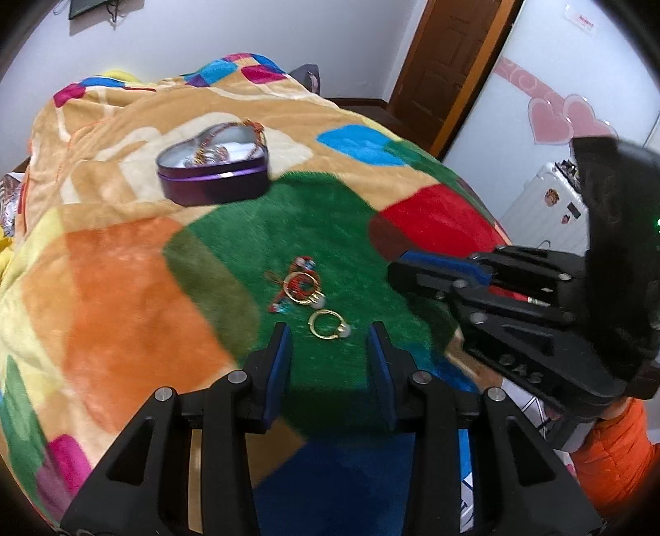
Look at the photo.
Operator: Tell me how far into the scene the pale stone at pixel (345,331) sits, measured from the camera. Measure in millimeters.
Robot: Approximately 133 mm.
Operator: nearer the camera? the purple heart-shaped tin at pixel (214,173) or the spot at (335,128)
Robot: The purple heart-shaped tin at pixel (214,173), it seems.
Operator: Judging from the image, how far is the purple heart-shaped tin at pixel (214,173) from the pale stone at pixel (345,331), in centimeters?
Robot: ~14.0 cm
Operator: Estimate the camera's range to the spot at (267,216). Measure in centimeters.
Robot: Looks like 17.6 cm.
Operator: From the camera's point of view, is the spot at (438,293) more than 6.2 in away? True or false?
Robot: false
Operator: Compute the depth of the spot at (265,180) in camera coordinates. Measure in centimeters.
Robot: 18.4 cm, roughly.
